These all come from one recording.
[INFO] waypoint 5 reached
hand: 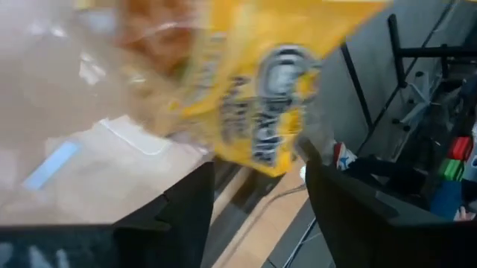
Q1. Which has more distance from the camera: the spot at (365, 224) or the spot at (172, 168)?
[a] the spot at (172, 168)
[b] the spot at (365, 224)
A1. a

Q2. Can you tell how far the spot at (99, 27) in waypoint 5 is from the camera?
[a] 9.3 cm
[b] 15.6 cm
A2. b

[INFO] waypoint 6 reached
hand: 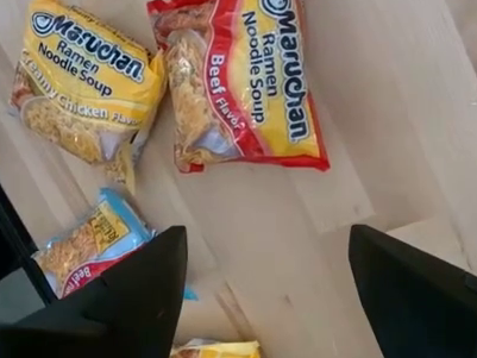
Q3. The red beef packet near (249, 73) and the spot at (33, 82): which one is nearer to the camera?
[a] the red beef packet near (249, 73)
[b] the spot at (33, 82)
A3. a

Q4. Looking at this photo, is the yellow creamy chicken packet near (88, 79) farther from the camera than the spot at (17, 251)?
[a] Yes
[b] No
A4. b

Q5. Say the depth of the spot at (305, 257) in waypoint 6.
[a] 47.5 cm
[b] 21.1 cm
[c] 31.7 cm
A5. c

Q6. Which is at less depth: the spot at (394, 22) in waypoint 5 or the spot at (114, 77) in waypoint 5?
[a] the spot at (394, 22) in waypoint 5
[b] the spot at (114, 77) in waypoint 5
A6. b

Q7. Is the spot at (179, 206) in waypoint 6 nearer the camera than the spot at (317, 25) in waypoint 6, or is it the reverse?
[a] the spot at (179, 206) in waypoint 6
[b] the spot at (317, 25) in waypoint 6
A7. b

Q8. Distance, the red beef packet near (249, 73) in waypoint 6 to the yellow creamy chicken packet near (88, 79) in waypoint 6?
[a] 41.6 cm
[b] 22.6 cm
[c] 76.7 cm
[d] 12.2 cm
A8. d

